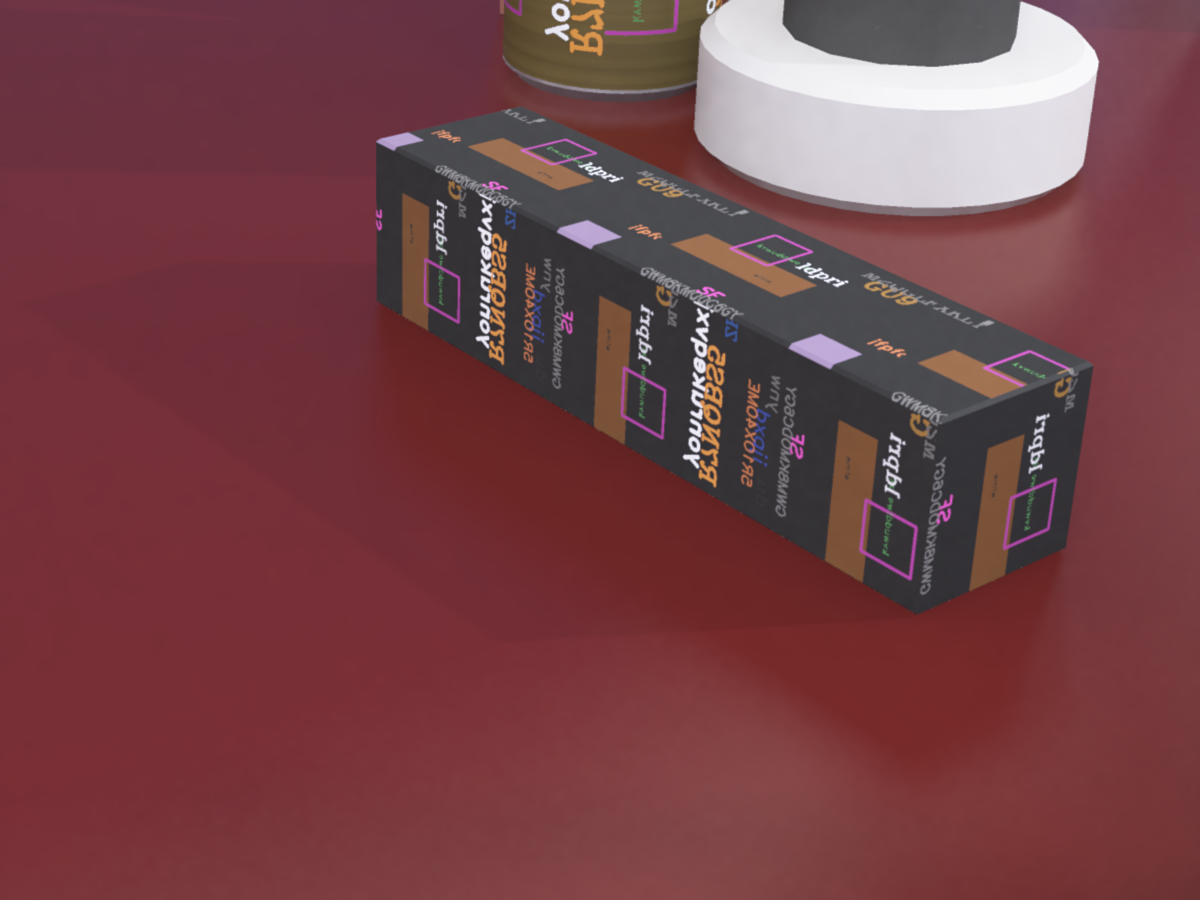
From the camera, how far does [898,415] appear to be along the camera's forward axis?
425 millimetres

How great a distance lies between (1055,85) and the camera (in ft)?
2.021

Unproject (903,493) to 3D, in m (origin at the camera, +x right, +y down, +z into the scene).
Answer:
(0.056, 0.008, 0.429)

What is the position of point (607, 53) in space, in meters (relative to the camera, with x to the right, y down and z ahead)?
(0.002, -0.116, 0.679)

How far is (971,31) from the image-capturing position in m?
0.619

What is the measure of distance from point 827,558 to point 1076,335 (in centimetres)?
13.3

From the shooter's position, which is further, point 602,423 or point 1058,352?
point 602,423

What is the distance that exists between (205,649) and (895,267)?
238mm

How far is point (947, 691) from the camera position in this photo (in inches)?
16.29

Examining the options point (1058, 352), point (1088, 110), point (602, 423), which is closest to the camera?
point (1058, 352)

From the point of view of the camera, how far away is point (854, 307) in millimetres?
460

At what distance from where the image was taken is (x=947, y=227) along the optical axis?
612 mm

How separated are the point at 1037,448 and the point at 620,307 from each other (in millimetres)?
93

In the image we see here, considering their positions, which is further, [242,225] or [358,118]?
[358,118]

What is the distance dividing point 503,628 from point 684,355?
7.5 cm

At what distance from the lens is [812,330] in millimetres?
449

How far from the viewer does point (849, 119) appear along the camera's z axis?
0.605m

